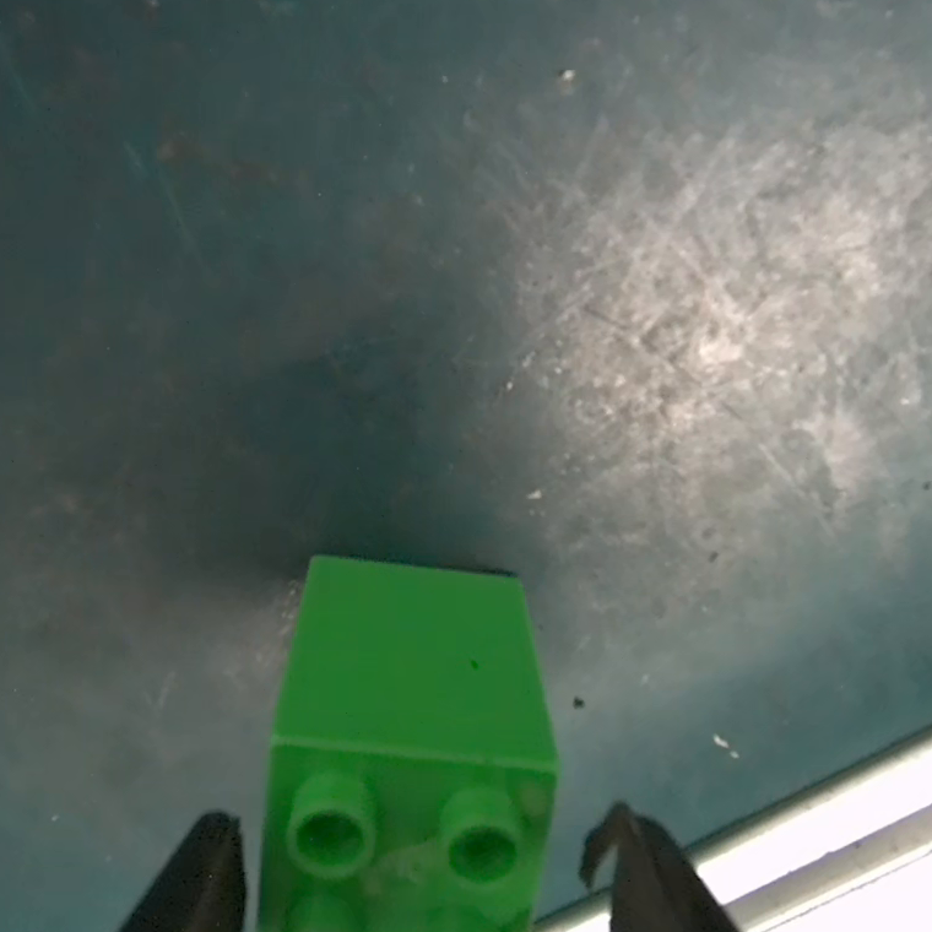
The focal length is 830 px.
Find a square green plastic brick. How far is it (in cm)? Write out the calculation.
Position in the image: (416, 759)
Edge pixels: (269, 768), (553, 799)
Size in the image = √((553 - 269)² + (799 - 768)²) = 286 px
Actual size ≈ 2.9 cm
Distance = focal length · actual size / size in the image = 830 · 2.9 / 286 = 8.4 cm
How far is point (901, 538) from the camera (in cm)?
12.0
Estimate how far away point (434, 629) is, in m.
0.104
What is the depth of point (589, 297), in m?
0.108
